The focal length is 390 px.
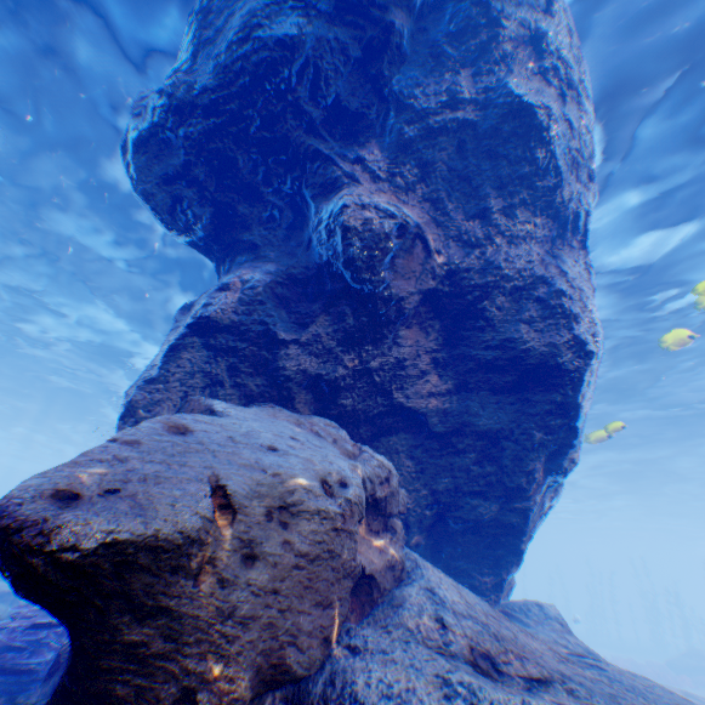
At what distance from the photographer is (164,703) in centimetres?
177

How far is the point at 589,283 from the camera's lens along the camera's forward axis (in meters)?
6.10

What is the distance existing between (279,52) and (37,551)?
18.1 ft

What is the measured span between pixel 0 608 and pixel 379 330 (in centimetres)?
852

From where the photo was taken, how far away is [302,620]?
243cm

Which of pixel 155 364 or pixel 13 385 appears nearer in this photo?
pixel 155 364

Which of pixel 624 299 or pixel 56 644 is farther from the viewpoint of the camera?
pixel 624 299

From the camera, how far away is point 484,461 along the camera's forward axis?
5.61 meters

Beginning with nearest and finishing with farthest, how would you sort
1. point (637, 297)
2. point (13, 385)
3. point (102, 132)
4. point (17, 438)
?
point (102, 132) < point (637, 297) < point (13, 385) < point (17, 438)

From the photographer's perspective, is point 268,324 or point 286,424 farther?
point 268,324

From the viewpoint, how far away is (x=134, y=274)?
1461cm

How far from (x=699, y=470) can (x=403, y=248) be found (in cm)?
3413

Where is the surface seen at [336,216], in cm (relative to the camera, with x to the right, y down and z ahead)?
(-18, -158, 460)

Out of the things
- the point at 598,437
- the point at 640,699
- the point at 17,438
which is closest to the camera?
the point at 640,699

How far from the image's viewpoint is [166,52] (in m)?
8.10

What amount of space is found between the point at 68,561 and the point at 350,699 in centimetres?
168

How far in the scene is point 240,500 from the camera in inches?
91.8

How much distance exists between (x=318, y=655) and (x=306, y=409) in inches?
112

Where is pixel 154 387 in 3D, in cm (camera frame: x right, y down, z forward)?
(-250, 46, 494)

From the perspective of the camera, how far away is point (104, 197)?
1155 cm

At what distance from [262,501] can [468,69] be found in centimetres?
609

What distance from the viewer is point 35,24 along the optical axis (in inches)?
313

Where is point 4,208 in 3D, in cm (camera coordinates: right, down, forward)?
(-1084, -447, 1240)
